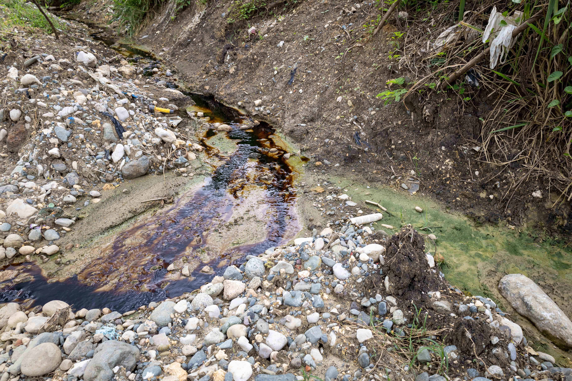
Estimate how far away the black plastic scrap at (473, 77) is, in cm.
340.8
